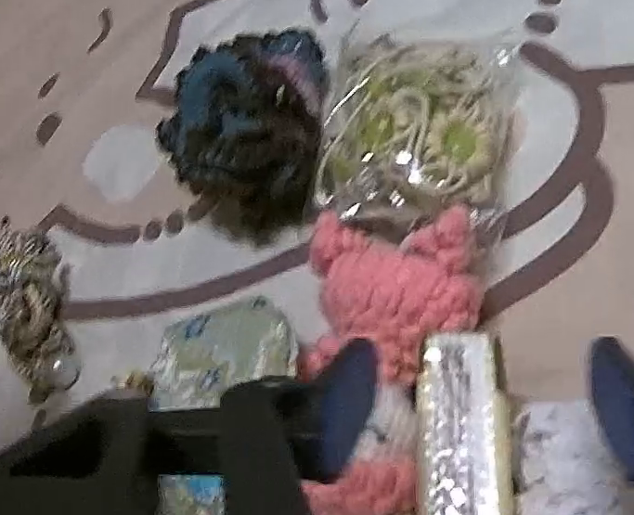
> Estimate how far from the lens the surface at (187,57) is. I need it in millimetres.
410 millimetres
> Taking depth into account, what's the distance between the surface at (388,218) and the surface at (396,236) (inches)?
0.3 inches
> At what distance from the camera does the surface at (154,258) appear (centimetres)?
35.2 centimetres
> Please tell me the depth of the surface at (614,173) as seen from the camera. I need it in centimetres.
25.2 centimetres
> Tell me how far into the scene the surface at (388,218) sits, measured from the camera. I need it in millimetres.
257 millimetres
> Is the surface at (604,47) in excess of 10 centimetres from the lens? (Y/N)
Y
